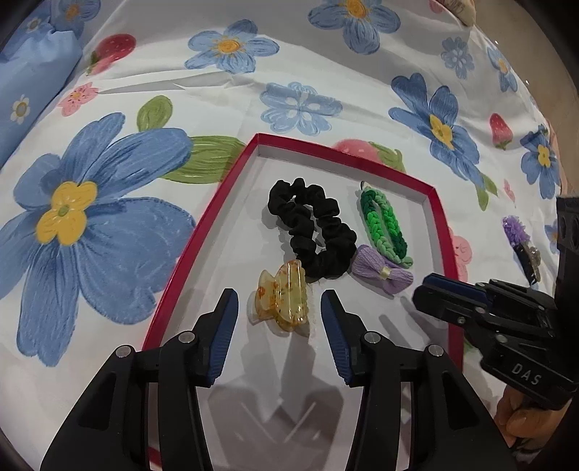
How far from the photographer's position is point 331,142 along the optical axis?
247mm

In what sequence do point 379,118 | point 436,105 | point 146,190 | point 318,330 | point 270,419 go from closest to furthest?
point 270,419 < point 318,330 < point 146,190 < point 379,118 < point 436,105

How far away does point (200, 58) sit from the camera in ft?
0.80

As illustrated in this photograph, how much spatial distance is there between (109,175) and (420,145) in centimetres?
41.4

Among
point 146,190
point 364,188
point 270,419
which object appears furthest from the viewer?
point 364,188

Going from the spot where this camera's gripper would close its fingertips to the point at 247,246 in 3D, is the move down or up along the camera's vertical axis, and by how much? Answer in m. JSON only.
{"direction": "up", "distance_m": 0.029}

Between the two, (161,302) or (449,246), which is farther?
(449,246)

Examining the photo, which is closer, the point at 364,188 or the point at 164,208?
the point at 164,208

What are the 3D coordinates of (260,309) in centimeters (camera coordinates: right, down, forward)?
(-1.2, 4.4, 13.4)

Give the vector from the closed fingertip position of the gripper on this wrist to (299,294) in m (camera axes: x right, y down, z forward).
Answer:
(0.012, 0.000, 0.003)

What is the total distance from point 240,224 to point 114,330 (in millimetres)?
126

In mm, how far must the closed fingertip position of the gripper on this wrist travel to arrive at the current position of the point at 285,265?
21

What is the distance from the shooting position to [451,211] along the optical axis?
0.753 feet

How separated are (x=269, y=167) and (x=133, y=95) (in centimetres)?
23.7

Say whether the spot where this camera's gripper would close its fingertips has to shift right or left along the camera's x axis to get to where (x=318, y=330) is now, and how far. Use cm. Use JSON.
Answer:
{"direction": "right", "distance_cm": 2.7}

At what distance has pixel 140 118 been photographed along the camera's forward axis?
0.21 meters

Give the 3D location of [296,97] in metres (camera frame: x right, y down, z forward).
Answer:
(0.023, -0.193, 0.262)

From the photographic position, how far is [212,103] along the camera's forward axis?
241 millimetres

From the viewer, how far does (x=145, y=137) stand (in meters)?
0.19

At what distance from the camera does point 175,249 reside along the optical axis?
15.2 centimetres

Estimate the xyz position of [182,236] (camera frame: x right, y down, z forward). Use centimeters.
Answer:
(-7.3, -0.2, 15.8)

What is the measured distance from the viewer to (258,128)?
244 millimetres

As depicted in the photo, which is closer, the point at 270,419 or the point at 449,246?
the point at 270,419

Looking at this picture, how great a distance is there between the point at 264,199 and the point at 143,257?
0.11 metres

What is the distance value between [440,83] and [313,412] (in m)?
0.58

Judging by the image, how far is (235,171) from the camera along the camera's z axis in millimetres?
186

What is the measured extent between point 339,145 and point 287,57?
0.600 feet
